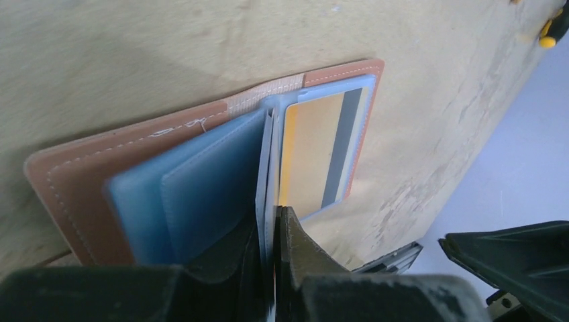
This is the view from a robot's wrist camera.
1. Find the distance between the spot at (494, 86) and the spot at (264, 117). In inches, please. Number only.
17.7
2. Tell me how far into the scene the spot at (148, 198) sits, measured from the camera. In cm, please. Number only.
8.8
